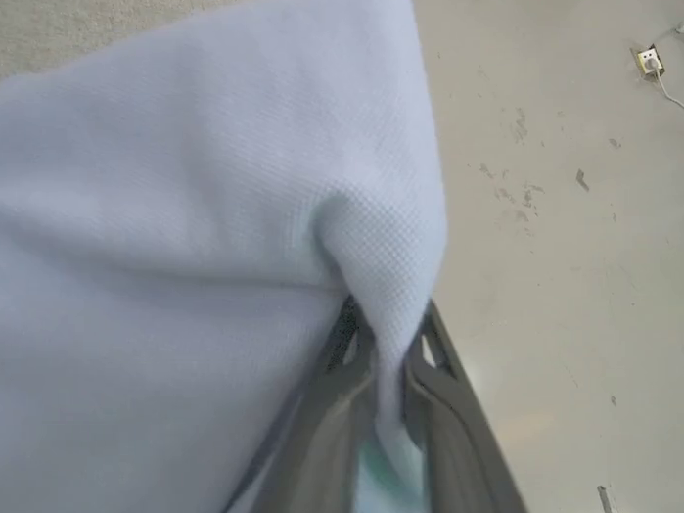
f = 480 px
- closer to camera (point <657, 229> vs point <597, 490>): point <597, 490>
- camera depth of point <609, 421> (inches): 38.3
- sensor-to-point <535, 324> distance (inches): 37.1
